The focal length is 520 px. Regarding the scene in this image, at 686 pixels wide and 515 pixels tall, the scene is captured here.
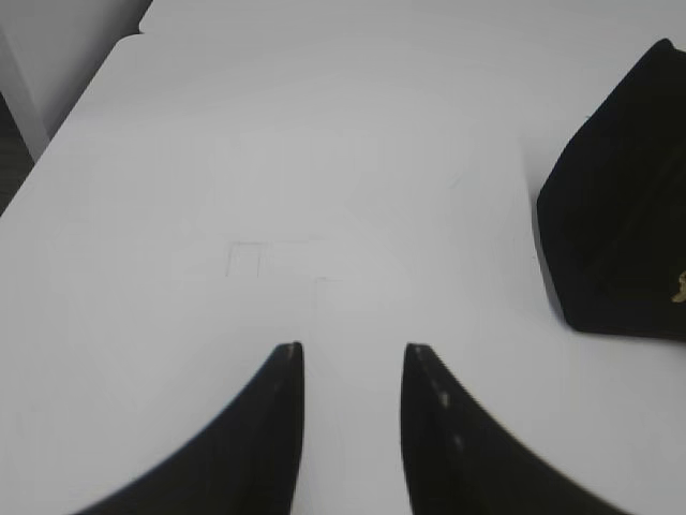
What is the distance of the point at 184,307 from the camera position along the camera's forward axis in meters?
0.406

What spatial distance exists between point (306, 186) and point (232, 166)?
0.261 feet

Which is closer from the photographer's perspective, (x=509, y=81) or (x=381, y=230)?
(x=381, y=230)

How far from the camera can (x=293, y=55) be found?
2.209 ft

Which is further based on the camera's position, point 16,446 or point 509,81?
point 509,81

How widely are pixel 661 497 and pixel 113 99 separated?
0.620 m

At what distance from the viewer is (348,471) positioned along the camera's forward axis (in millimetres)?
324

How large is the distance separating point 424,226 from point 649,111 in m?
0.193

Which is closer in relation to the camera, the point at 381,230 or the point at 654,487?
the point at 654,487

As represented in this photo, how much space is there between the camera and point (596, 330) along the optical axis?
1.287 ft

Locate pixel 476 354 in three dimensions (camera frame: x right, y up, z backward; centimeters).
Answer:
(9.4, -8.1, -38.0)

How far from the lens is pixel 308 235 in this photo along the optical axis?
45.9cm

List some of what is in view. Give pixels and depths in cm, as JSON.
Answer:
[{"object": "small boxy black fabric bag", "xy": [616, 237], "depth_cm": 35.7}]

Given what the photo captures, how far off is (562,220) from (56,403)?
397mm

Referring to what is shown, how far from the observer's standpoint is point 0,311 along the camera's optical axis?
15.69 inches

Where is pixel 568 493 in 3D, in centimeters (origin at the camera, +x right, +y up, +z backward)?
(2.8, -3.1, -6.7)

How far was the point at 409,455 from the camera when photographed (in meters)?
0.108

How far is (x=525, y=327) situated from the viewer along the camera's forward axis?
15.61 inches
